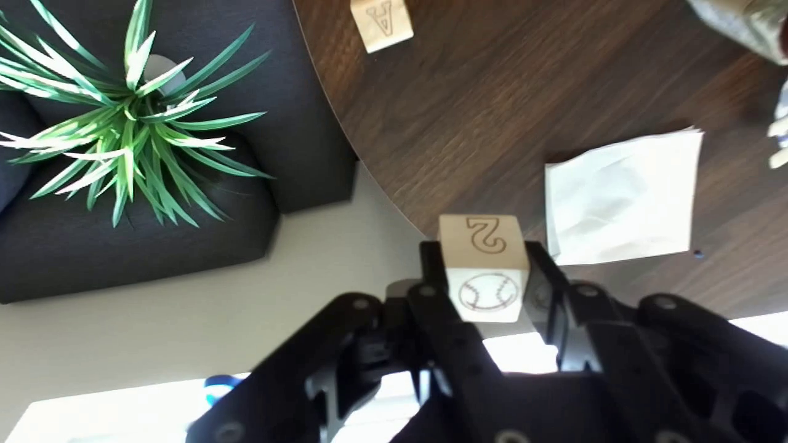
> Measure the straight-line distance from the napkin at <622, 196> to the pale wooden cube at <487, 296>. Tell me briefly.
They're about 0.285 m apart.
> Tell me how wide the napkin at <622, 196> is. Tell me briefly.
Probably around 0.127 m.
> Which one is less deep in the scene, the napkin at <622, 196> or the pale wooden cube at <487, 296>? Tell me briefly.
Closer: the pale wooden cube
